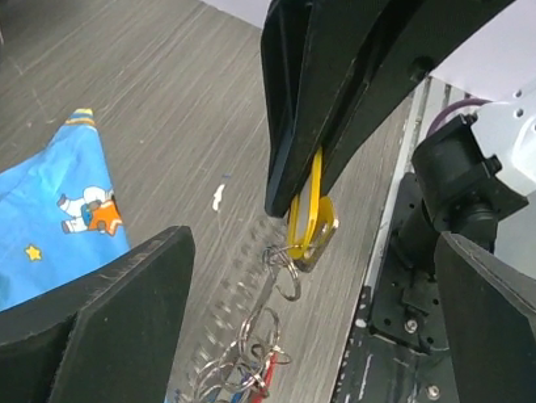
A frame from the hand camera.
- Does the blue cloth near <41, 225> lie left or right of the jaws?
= left
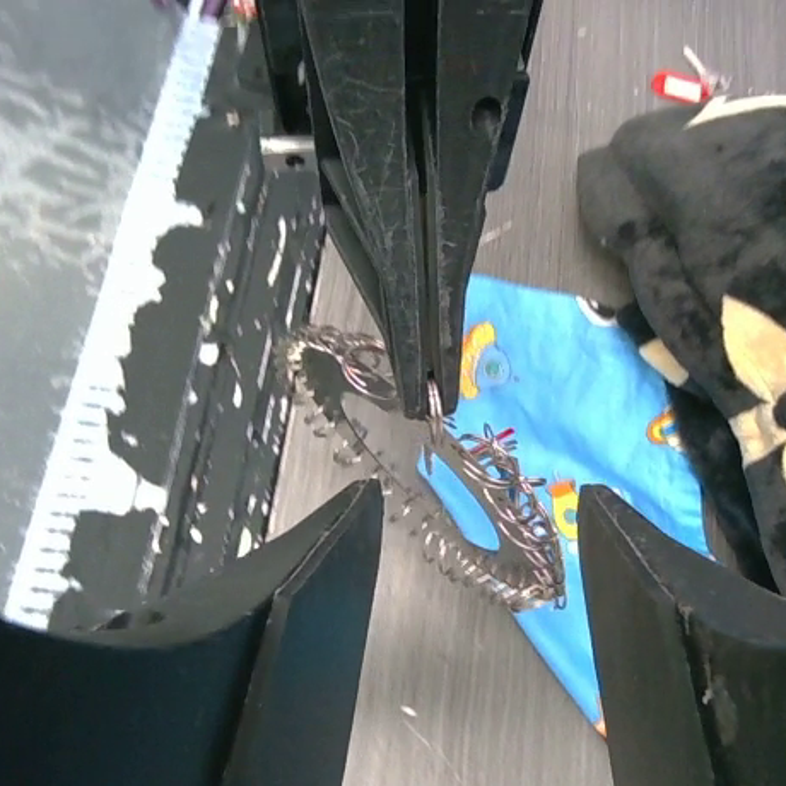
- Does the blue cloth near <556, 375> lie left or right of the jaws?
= right
